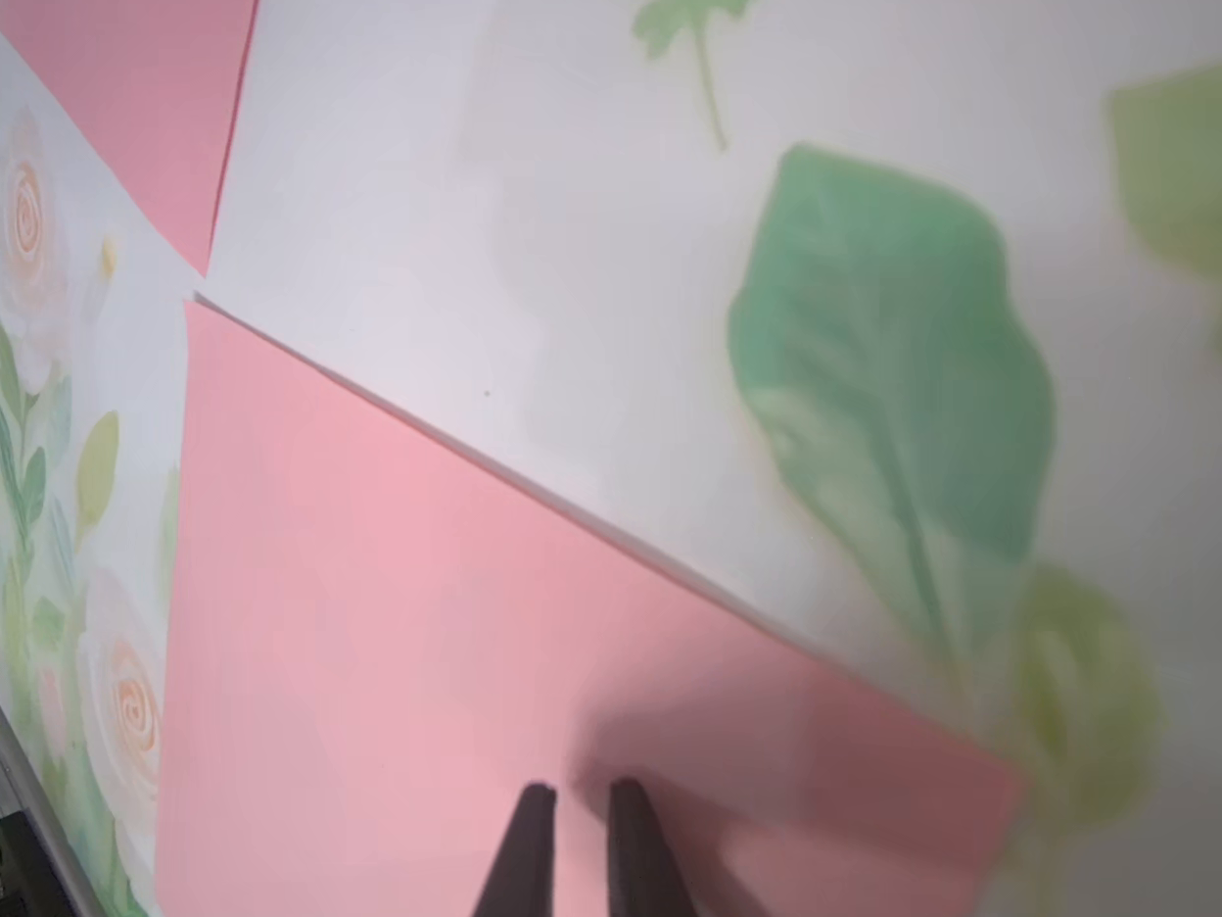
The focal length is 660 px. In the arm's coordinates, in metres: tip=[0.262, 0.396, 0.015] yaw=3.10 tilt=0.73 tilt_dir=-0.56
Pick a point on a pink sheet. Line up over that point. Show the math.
Pink sheet: pixel (417, 651)
Going straight down, the gripper lands at: (599, 791)
Offset right in the picture ≈ -0.041 m
Offset up in the picture ≈ 0.008 m
Picture right, in the arm's axes = (cos(yaw), sin(yaw)) = (cos(3.10), sin(3.10)) = (-0.999, 0.042)
Picture up, in the arm's axes = (-sin(yaw), cos(yaw)) = (-0.042, -0.999)
Move = offset right · picture right + offset up · picture up = -0.041 · (-0.999, 0.042) + 0.008 · (-0.042, -0.999) = (0.041, -0.010) m
Target = tip + move = (0.262, 0.396) + (0.041, -0.010) = (0.303, 0.386) m
Distance to move = √(0.041² + (-0.010)²) = 0.042 m
Lined up already (within 0.02 m)? 0.042 ≥ 0.02, so no
